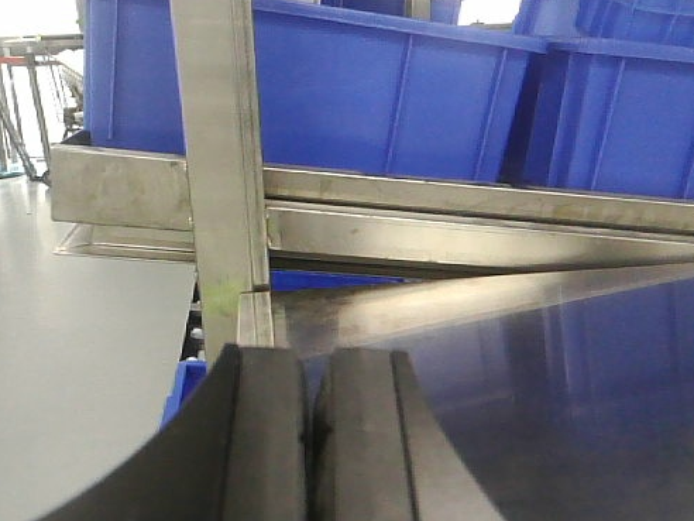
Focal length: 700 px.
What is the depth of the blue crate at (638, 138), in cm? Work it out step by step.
True size ~ 14.6 cm
Endpoints: (633, 194), (647, 43)
Size in the image = sqrt((647 - 633)**2 + (194 - 43)**2) = 152 px
Depth = focal length * true size / size in the image = 700 * 14.6 / 152 = 67.2 cm
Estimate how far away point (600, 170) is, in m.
0.693
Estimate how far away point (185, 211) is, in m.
0.647
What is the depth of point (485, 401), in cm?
41.7
